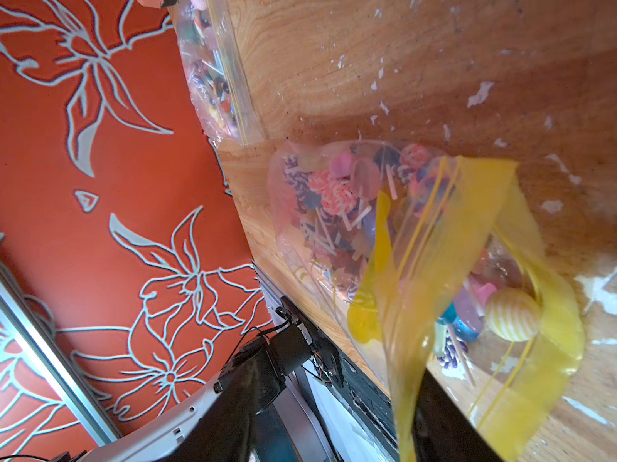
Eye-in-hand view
Is the yellow-striped candy leftward or rightward of the gripper? Answer in a sentence.
Answer: I'd say right.
What forward distance along the gripper's pointing direction separates the fingertips from the yellow-striped candy in centimeters? Tell me briefly.
Answer: Something like 2.6 centimeters.
